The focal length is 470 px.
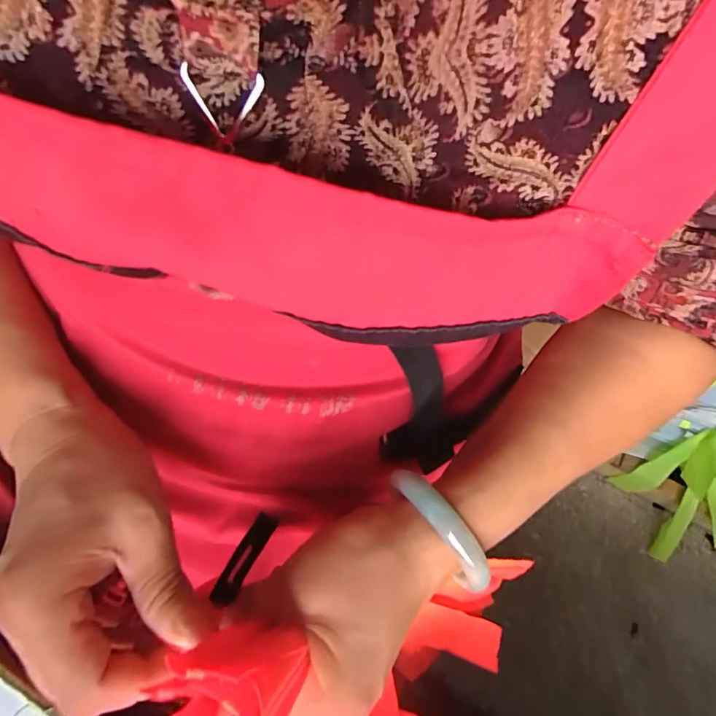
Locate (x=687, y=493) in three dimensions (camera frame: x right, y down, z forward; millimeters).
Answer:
(664, 274, 949)

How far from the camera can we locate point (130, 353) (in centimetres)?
23.3

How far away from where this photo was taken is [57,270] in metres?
0.229

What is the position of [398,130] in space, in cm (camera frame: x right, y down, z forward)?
(1.2, -6.9, 14.3)

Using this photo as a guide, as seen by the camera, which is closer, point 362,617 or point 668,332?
point 362,617

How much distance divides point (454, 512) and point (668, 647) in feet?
3.469

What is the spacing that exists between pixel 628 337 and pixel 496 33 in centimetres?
18.6

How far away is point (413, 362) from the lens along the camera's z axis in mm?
235

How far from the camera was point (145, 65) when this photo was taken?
140mm

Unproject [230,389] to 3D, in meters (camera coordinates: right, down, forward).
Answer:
(-0.065, 0.016, 0.240)

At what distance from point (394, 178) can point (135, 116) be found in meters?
0.081

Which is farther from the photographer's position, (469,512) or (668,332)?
(668,332)

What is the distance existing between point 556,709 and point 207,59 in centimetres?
117.2

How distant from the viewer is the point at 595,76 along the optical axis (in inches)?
5.05

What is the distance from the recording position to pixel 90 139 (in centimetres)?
12.6

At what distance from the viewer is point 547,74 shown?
13.0 cm

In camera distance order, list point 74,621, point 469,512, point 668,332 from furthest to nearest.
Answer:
point 668,332 > point 469,512 > point 74,621

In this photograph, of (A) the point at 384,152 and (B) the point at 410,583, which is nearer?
(A) the point at 384,152

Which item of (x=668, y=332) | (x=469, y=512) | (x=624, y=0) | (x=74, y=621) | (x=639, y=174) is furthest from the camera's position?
(x=668, y=332)

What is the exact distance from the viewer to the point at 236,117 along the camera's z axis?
146mm

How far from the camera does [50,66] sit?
13.5cm

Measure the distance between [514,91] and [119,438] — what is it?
21.0 cm

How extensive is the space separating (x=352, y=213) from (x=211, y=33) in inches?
2.45
